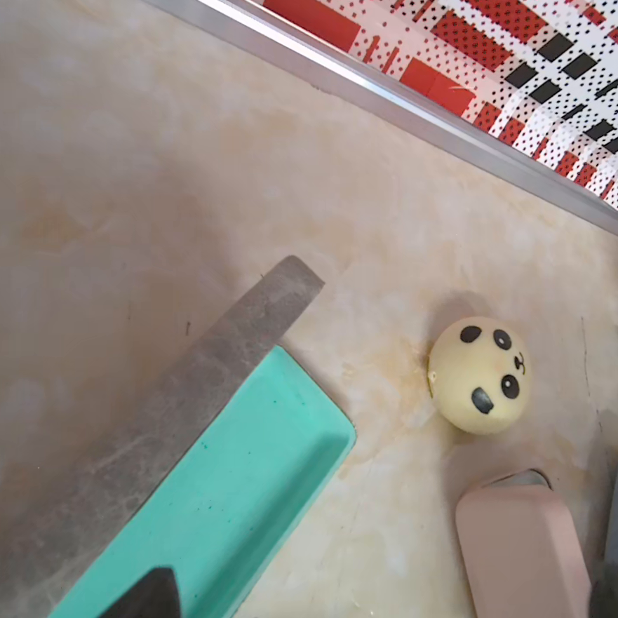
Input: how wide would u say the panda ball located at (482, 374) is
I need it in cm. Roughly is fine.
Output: 6 cm
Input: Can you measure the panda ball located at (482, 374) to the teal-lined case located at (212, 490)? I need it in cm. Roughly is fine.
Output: 15 cm
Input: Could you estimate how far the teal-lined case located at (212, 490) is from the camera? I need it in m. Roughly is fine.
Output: 0.21 m
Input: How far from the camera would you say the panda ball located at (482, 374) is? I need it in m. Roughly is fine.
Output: 0.27 m
